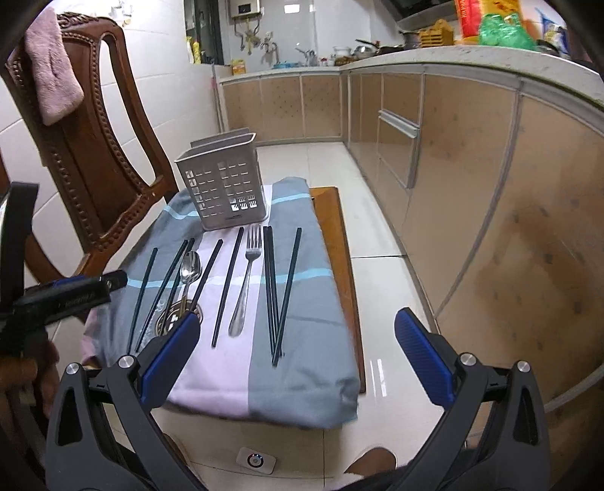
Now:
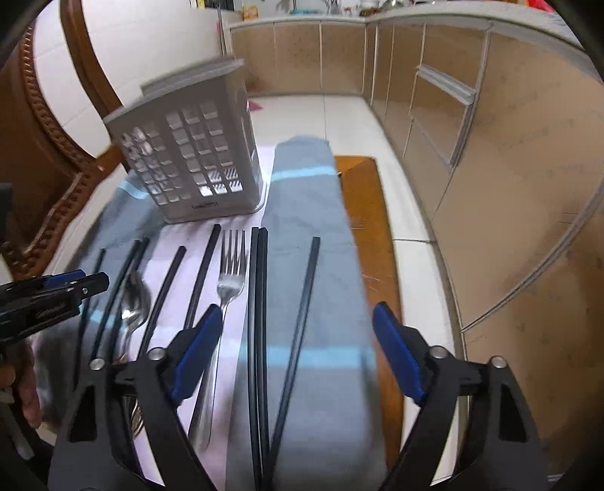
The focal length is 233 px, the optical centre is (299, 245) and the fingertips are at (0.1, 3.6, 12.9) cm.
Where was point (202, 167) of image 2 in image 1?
[235, 192]
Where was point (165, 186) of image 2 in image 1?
[209, 204]
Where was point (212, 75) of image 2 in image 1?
[243, 142]
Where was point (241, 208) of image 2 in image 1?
[255, 219]
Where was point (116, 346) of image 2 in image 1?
[174, 296]
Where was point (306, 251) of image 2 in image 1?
[294, 234]
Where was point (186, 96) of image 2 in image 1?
[228, 153]
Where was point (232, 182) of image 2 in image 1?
[251, 202]
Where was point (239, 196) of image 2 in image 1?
[254, 211]
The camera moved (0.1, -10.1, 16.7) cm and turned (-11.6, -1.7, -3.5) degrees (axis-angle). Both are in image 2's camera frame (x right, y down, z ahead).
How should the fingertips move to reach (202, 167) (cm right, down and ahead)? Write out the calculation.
Same point in image 1: (235, 192)
Lens distortion: too large to triangulate
Depth ~ 21.0 cm
Right of the camera ~ -9.7 cm
Down from the camera ~ -7.8 cm
From the fingertips = (right, down, depth) - fingertips = (-9.7, -7.8, 21.0) - (0.1, 3.6, 12.9) = (-9.8, -11.4, 8.1) cm
Would closing now pinch that exact spot? no
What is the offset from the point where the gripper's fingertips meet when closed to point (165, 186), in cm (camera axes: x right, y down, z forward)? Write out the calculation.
Same point in image 1: (209, 204)
Lens distortion: too large to triangulate
Depth ~ 22.3 cm
Right of the camera ~ -14.9 cm
Down from the camera ~ -6.6 cm
From the fingertips = (right, down, depth) - fingertips = (-14.9, -6.6, 22.3) - (0.1, 3.6, 12.9) = (-15.0, -10.2, 9.4) cm
Would closing now pinch that exact spot? no
